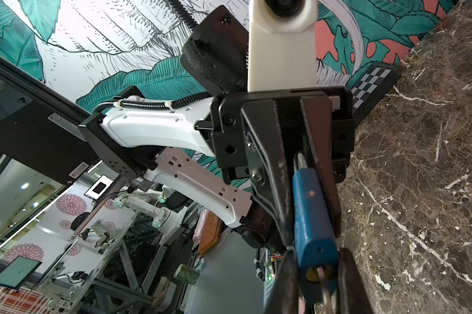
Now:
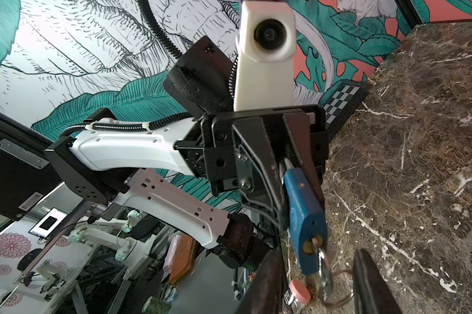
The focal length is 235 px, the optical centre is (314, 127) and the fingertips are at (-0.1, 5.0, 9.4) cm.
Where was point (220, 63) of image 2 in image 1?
[238, 37]
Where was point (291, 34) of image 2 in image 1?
out of view
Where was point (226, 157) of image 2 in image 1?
[237, 143]
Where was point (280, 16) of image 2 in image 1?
out of view
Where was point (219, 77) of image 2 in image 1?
[236, 52]
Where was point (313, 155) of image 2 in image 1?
[334, 147]
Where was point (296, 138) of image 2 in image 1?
[312, 128]
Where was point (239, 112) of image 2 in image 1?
[252, 93]
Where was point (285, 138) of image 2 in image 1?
[301, 127]
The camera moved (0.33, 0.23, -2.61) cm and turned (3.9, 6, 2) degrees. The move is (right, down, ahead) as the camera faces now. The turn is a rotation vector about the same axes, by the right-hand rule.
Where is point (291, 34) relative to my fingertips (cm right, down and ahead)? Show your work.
Same point in image 1: out of view, so can't triangulate
Depth ≈ 15.4 cm
Right of the camera ≈ -1.6 cm
Down from the camera ≈ -5.8 cm
Offset = (right, down, depth) - fingertips = (-1.6, -5.8, 15.4) - (-0.1, 5.0, 9.4) = (-1.5, -10.8, 6.0) cm
Between the fingers? no
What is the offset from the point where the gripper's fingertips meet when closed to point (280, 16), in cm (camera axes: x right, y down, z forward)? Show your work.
Same point in image 1: out of view, so can't triangulate
Depth ≈ 14.8 cm
Right of the camera ≈ -2.2 cm
Down from the camera ≈ -6.6 cm
Offset = (right, down, depth) - fingertips = (-2.2, -6.6, 14.8) - (-0.1, 5.0, 9.4) = (-2.1, -11.6, 5.4) cm
Between the fingers? no
